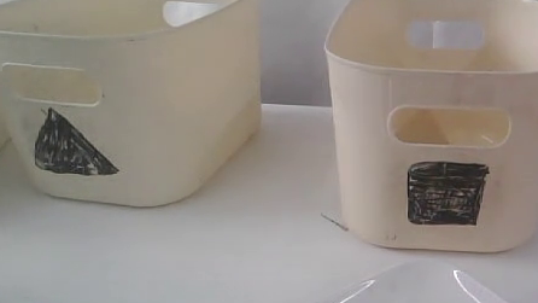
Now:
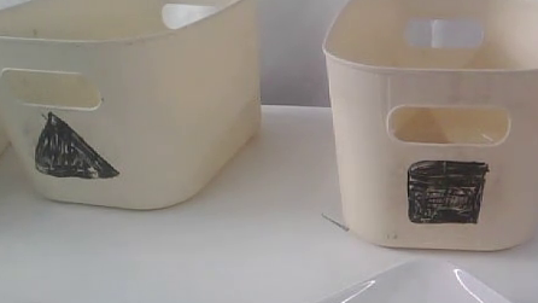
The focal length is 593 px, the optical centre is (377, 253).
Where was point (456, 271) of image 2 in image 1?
[455, 272]
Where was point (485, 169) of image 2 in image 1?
[485, 171]
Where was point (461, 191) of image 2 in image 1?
[461, 192]
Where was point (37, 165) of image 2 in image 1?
[37, 161]
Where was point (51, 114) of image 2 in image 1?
[51, 109]
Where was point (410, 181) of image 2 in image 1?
[410, 182]
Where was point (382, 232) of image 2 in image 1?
[382, 232]
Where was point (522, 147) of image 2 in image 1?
[523, 150]
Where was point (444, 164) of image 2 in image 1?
[444, 166]
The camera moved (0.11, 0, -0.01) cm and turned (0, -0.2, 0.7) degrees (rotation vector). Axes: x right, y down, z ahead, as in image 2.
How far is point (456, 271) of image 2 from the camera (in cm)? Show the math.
Same point in image 1: (455, 272)
Lens distortion: small
Corrected for the turn = (455, 272) rotated by (0, 0.2, -0.7) degrees = (457, 271)
Parallax in x = 457 − 456 = 1 px, too small to triangulate
Estimated depth ≈ 42.1 cm
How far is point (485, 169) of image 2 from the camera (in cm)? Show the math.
Same point in image 1: (485, 171)
Lens distortion: small
Corrected for the turn = (485, 171) rotated by (0, 0.2, -0.7) degrees = (486, 170)
Parallax in x = 486 − 485 = 1 px, too small to triangulate
Estimated depth ≈ 40.3 cm
